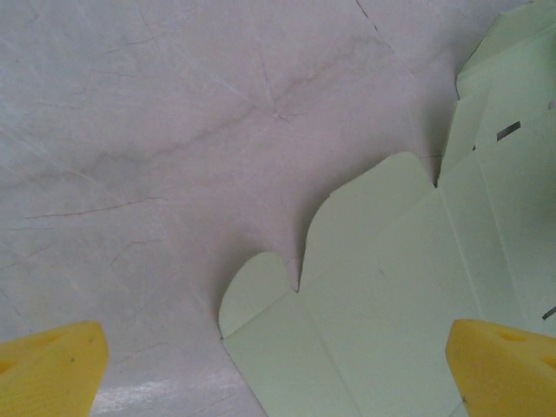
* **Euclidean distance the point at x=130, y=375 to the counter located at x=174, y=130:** 0.094 m
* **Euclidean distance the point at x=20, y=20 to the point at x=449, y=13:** 0.200 m
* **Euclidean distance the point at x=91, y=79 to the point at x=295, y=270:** 0.111 m
